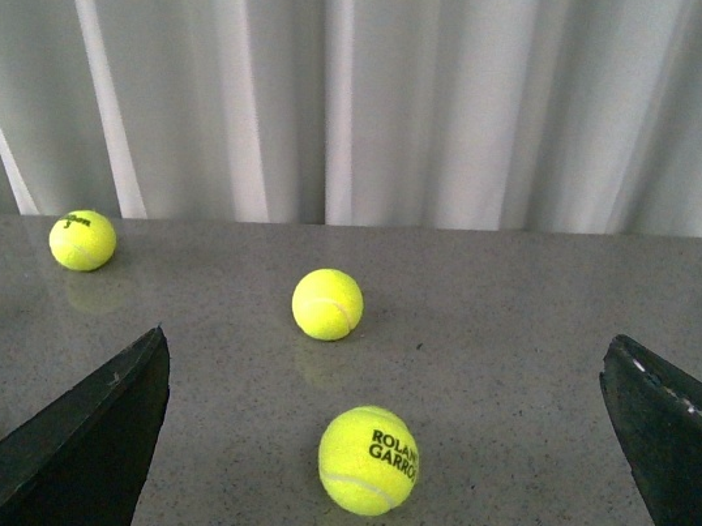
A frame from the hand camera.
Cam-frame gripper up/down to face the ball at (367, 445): down
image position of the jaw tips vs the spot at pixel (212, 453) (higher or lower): higher
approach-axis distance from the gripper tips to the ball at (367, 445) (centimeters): 14.4
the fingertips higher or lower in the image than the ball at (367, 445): higher
